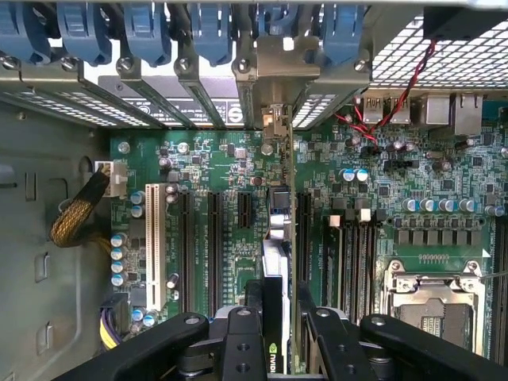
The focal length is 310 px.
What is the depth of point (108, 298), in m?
0.217
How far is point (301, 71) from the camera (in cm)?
10.9
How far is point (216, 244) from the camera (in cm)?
21.8
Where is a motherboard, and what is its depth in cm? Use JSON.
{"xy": [395, 232], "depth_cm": 22.1}
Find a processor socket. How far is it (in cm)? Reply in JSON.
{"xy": [443, 305], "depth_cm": 22.2}
